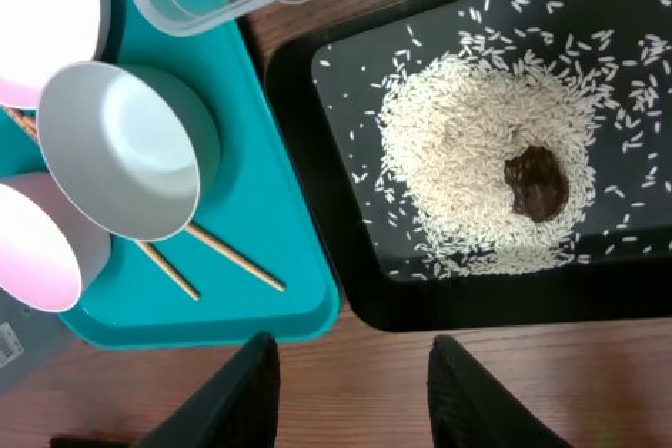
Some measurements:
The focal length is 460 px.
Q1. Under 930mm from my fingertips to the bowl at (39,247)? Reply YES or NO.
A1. YES

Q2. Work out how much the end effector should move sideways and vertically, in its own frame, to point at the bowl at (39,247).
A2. left 264mm, then down 134mm

